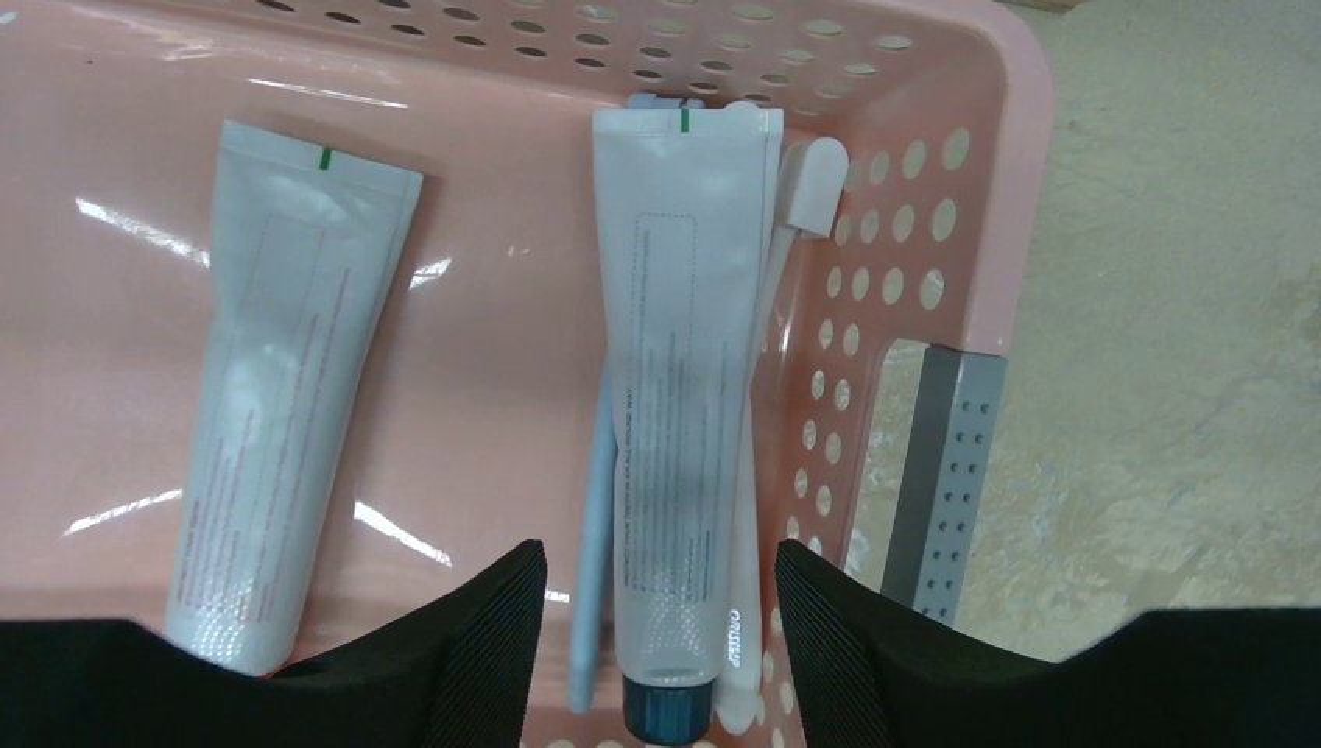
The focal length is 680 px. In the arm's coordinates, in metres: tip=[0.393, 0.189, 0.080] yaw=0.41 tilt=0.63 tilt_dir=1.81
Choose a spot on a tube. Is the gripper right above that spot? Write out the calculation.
Tube: at (313, 206)
Spot straight below the gripper: (647, 507)
Gap right in the image ≈ -0.084 m
Gap up in the image ≈ 0.078 m
Image right, in the arm's axes = (cos(yaw), sin(yaw)) = (cos(0.41), sin(0.41)) = (0.917, 0.399)
Image up, in the arm's axes = (-sin(yaw), cos(yaw)) = (-0.399, 0.917)
Move = gap right × image right + gap up × image up = -0.084 × (0.917, 0.399) + 0.078 × (-0.399, 0.917) = (-0.108, 0.038) m
New position = tip + move = (0.393, 0.189) + (-0.108, 0.038) = (0.285, 0.227) m
Distance to move = √((-0.108)² + 0.038²) = 0.114 m
Lined up (within 0.02 m)? 0.114 ≥ 0.02, so no
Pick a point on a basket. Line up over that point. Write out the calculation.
Basket: at (447, 89)
Spot straight below the gripper: (647, 507)
Gap right in the image ≈ -0.052 m
Gap up in the image ≈ 0.112 m
Image right, in the arm's axes = (cos(yaw), sin(yaw)) = (cos(0.41), sin(0.41)) = (0.917, 0.399)
Image up, in the arm's axes = (-sin(yaw), cos(yaw)) = (-0.399, 0.917)
Move = gap right × image right + gap up × image up = -0.052 × (0.917, 0.399) + 0.112 × (-0.399, 0.917) = (-0.092, 0.082) m
New position = tip + move = (0.393, 0.189) + (-0.092, 0.082) = (0.301, 0.271) m
Distance to move = √((-0.092)² + 0.082²) = 0.123 m
Lined up before the move (within 0.02 m)? 0.123 ≥ 0.02, so no
